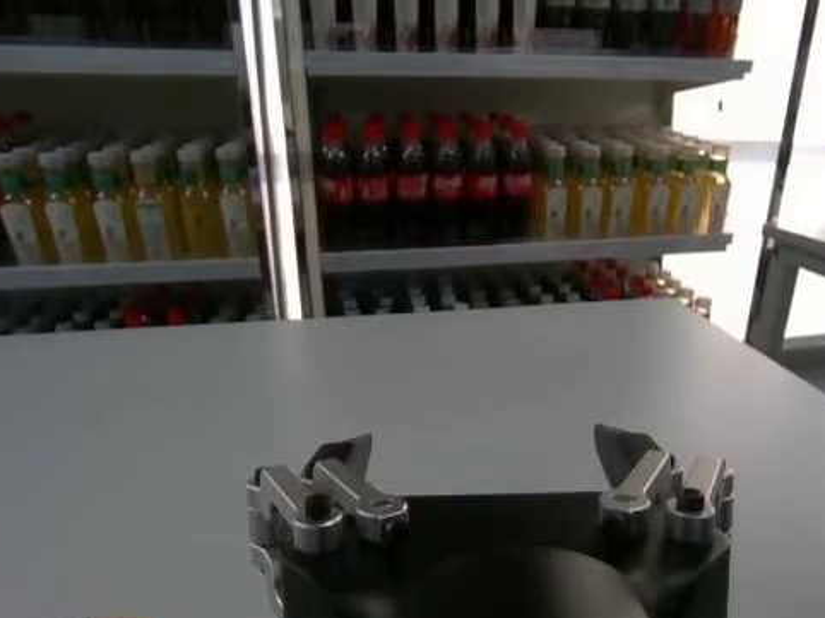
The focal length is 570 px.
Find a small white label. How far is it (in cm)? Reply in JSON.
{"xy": [60, 213], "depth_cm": 99.4}
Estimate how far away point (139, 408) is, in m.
0.43
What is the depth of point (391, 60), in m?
1.01
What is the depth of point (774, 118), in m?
1.77
